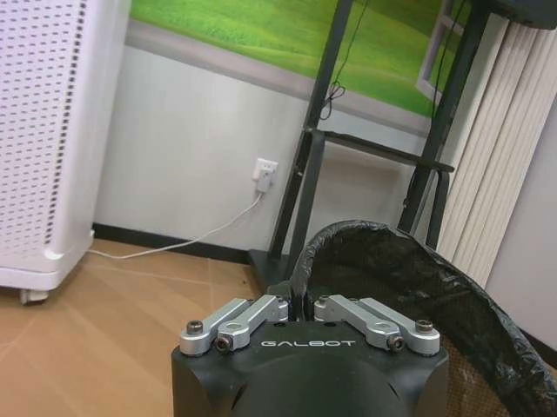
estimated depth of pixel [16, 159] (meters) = 0.69
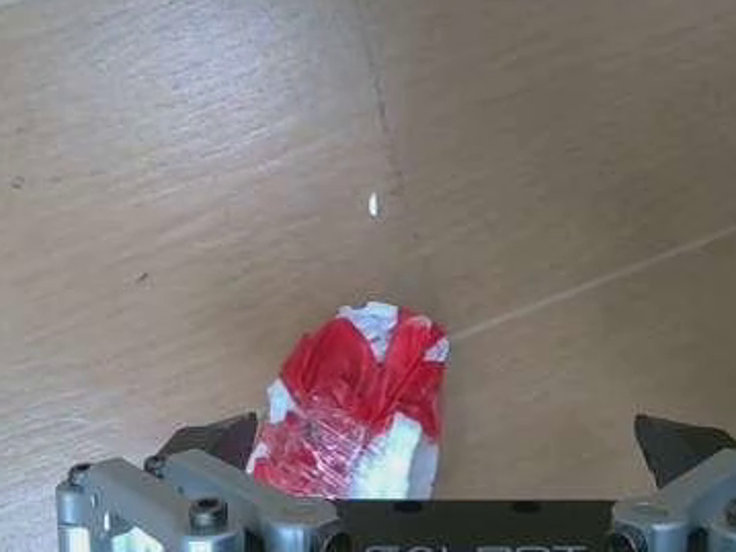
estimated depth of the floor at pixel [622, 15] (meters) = 0.27
